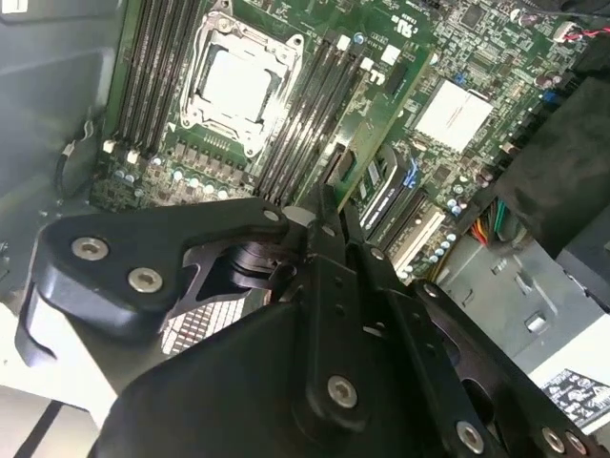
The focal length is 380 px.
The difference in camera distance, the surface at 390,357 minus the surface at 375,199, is -171 mm.
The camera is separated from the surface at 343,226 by 152 mm.
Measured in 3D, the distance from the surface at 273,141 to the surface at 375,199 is 104 mm.
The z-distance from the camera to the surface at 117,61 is 284 mm.
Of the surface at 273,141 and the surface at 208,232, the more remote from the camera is the surface at 273,141.
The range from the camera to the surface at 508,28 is 262 mm.
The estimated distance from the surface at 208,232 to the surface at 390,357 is 54 mm.
